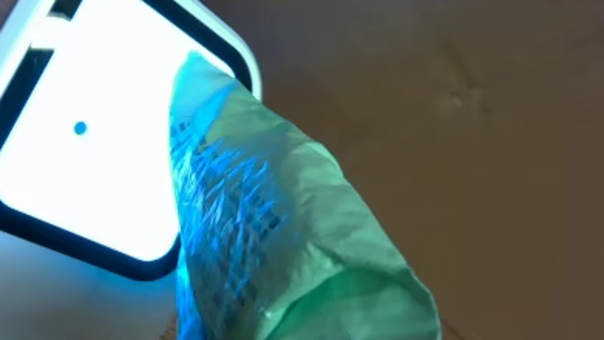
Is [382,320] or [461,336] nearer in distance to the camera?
[382,320]

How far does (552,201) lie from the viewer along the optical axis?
24.9 centimetres

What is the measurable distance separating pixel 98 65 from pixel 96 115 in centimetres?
1.5

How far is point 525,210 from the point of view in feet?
0.85

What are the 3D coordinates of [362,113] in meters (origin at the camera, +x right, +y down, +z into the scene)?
(0.028, -0.027, 0.243)

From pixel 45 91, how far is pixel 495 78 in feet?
0.55

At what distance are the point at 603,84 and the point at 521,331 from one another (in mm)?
203

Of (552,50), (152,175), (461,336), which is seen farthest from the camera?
(461,336)

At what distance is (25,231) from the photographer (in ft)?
0.43

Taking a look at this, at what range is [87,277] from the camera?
0.14m

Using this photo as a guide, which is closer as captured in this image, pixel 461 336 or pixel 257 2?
pixel 257 2

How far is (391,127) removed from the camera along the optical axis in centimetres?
24.4

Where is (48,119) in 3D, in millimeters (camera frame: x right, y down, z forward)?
(-72, -14, 135)

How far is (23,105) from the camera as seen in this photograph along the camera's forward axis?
0.430 ft

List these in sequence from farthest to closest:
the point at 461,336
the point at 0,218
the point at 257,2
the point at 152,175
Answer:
the point at 461,336, the point at 257,2, the point at 152,175, the point at 0,218

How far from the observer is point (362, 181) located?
279mm

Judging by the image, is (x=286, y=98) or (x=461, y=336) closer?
(x=286, y=98)

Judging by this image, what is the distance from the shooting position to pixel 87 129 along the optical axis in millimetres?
141

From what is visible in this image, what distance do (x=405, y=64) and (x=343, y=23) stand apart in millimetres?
31

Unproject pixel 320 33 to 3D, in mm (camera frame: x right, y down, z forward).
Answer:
(7, -59, 216)

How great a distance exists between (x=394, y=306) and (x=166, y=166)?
91 mm

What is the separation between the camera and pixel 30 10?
0.13 m

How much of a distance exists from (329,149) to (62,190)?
0.510 ft
